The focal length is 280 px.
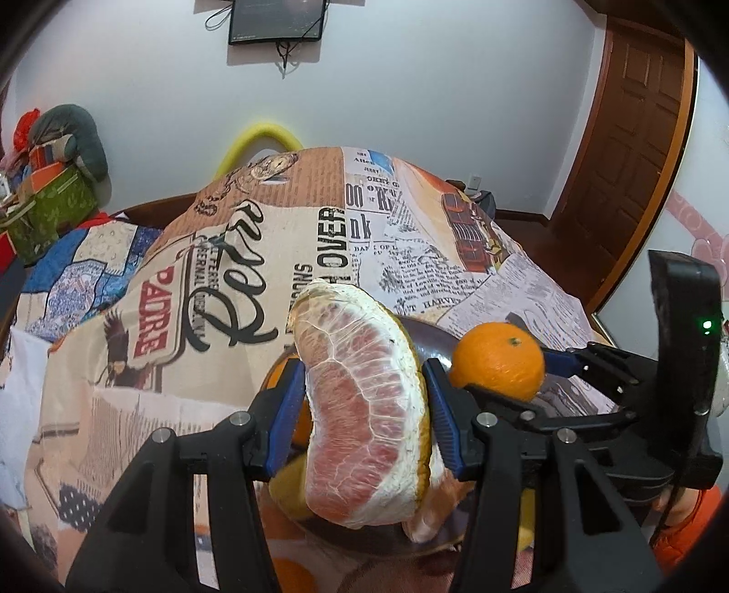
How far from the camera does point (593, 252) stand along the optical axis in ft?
4.973

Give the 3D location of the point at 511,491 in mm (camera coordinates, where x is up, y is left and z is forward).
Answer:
(-45, -34, 46)

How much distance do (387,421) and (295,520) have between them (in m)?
0.108

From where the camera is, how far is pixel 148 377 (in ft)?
0.557

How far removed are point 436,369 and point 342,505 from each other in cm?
6.4

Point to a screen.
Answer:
[278, 20]

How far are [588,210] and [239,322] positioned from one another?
2.244 metres

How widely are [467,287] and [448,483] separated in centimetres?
23.9

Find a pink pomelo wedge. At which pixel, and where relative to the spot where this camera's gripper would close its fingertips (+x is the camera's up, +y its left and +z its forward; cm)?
(364, 405), offset (-0.5, 0.0, -3.6)

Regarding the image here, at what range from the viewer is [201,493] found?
4.92 inches

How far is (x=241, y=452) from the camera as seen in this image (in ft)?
0.206

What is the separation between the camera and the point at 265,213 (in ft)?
1.311

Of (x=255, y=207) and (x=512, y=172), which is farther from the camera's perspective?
(x=512, y=172)

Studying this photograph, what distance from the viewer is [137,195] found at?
1031 mm

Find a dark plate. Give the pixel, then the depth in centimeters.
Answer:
[431, 335], 23.9 centimeters

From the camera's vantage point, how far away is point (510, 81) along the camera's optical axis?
1.116 metres

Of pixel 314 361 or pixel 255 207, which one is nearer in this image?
pixel 314 361

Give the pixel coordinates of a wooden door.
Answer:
(633, 151)

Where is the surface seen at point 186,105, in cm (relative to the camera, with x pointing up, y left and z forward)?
(84.7, 80.5, 85.0)

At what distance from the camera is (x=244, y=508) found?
0.043 meters

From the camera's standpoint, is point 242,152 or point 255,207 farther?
point 242,152
